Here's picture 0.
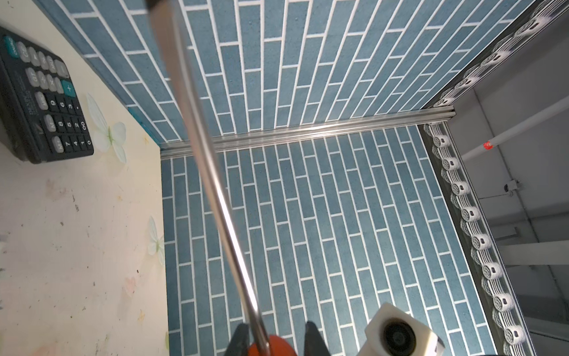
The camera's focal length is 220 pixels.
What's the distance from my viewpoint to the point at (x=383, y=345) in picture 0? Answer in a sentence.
The camera sees the point at (x=383, y=345) in picture 0 at a depth of 0.143 meters.

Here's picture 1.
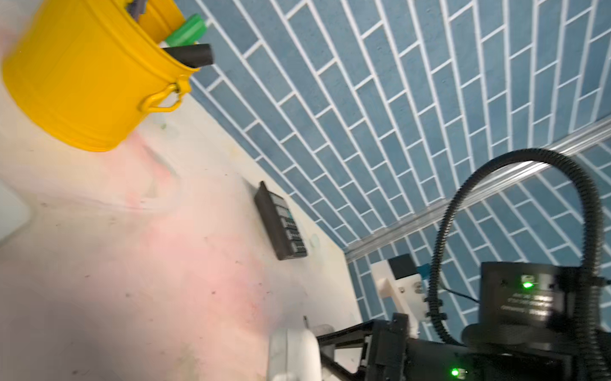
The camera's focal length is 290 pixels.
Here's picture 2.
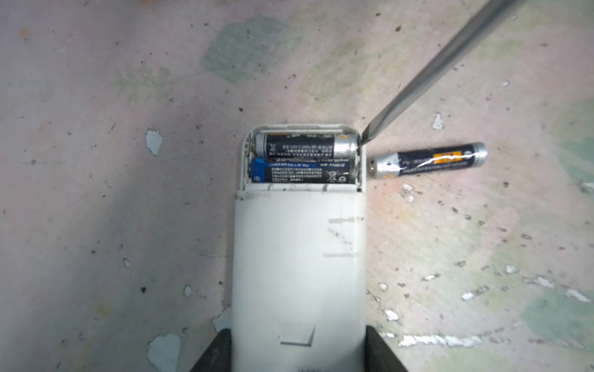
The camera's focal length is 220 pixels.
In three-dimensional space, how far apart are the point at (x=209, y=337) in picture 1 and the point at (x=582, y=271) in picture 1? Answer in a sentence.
The distance separating the point at (x=209, y=337) in picture 1 and the point at (x=582, y=271) in picture 1 is roughly 0.309 meters.

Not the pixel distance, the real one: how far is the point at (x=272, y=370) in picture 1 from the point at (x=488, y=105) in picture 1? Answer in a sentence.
The point at (x=272, y=370) in picture 1 and the point at (x=488, y=105) in picture 1 sit about 0.698 meters from each other.

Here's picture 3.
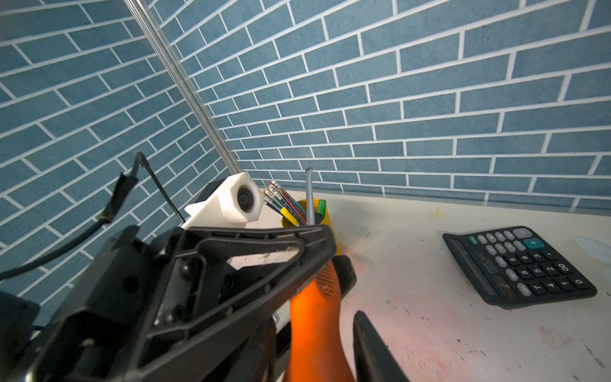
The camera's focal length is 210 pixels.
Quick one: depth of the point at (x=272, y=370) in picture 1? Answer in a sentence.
Measured from the camera, the point at (x=272, y=370) in picture 1 is 0.073 meters away.

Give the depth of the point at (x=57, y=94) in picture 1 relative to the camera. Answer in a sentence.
The point at (x=57, y=94) in picture 1 sits 0.221 meters from the camera.

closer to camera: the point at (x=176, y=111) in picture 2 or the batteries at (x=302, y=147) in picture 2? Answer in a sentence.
Weighing the point at (x=176, y=111) in picture 2 against the batteries at (x=302, y=147) in picture 2 for camera distance, the nearer is the batteries at (x=302, y=147) in picture 2.

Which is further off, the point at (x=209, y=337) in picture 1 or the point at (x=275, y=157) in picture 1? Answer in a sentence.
Checking the point at (x=209, y=337) in picture 1 against the point at (x=275, y=157) in picture 1, the farther from the camera turns out to be the point at (x=275, y=157) in picture 1.

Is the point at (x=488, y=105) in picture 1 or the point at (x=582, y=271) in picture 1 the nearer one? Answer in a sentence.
Comparing the point at (x=488, y=105) in picture 1 with the point at (x=582, y=271) in picture 1, the nearer to the camera is the point at (x=582, y=271) in picture 1.

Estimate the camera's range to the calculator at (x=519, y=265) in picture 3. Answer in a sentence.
Along the camera's viewing axis, the calculator at (x=519, y=265) in picture 3 is 0.320 meters out.

